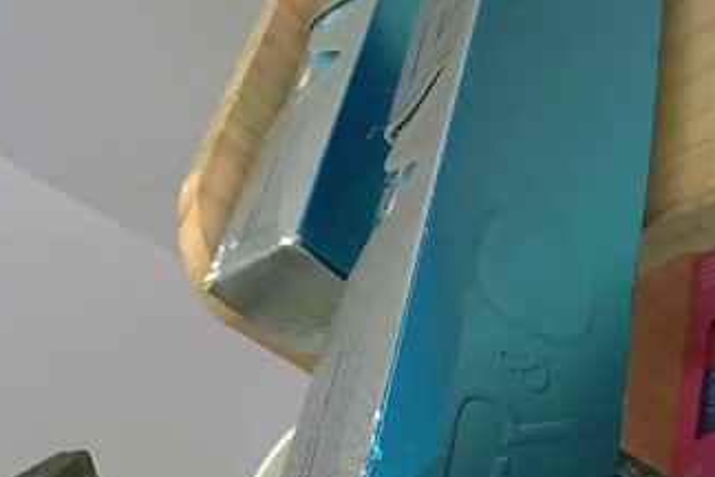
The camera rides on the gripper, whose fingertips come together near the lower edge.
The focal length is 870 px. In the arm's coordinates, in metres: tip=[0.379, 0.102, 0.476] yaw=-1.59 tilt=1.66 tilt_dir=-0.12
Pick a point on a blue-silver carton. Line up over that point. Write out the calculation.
Blue-silver carton: pixel (488, 263)
Spot straight below the gripper: (337, 470)
Error right in the picture ≈ 0.040 m
Error up in the picture ≈ 0.018 m
Picture right, in the arm's axes = (cos(yaw), sin(yaw)) = (cos(-1.59), sin(-1.59)) = (-0.019, -1.000)
Picture up, in the arm's axes = (-sin(yaw), cos(yaw)) = (1.000, -0.019)
Move = error right × picture right + error up × picture up = 0.040 × (-0.019, -1.000) + 0.018 × (1.000, -0.019) = (0.017, -0.040) m
New position = tip + move = (0.379, 0.102) + (0.017, -0.040) = (0.396, 0.062) m
Distance to move = √(0.017² + (-0.040)²) = 0.043 m
Lined up before the move (within 0.02 m)? 0.043 ≥ 0.02, so no
